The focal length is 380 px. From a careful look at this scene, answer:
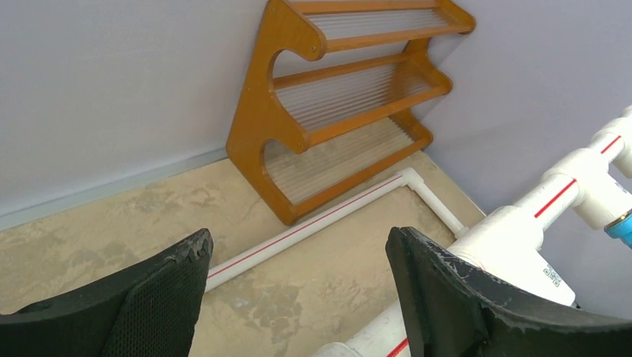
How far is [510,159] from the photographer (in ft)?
2.649

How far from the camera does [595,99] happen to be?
25.98 inches

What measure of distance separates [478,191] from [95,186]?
787 millimetres

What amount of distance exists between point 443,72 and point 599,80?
30.8 cm

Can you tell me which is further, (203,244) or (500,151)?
(500,151)

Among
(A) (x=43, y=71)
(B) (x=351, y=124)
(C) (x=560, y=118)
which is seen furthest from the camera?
(C) (x=560, y=118)

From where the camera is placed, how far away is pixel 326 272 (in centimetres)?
60.4

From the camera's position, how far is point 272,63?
1.746 ft

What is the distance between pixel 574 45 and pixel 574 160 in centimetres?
51.6

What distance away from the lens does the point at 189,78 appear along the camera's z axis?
1.681 feet

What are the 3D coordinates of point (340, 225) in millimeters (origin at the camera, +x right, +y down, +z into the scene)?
(45, 83, 674)

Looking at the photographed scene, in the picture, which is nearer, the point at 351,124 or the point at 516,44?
the point at 351,124

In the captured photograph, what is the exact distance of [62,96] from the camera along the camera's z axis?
1.369ft

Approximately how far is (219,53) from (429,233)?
50.6 cm

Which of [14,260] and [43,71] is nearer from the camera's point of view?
[43,71]

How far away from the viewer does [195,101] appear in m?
0.554

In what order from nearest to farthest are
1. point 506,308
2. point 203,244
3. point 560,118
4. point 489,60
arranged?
1. point 506,308
2. point 203,244
3. point 560,118
4. point 489,60

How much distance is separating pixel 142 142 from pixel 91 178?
0.087 meters

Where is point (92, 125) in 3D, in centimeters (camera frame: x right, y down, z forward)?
(-27.9, -6.6, 47.4)

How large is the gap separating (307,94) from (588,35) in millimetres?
513

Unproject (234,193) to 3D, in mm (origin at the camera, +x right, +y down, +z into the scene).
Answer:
(-137, 26, 643)

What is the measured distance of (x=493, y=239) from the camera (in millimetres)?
195

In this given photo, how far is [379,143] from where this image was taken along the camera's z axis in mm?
865
